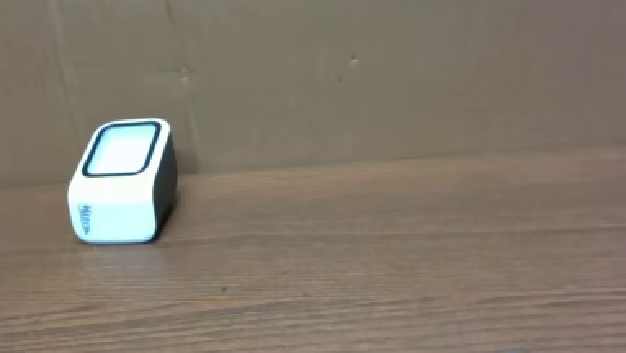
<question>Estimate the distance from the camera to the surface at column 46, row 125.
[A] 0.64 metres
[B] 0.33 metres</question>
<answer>A</answer>
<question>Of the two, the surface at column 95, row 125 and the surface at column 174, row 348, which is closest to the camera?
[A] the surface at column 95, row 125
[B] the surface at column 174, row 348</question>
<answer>B</answer>
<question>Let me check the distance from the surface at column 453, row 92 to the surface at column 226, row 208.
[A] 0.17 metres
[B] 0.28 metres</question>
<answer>B</answer>
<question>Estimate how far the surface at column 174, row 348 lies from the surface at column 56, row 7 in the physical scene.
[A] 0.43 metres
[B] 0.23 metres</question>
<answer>A</answer>
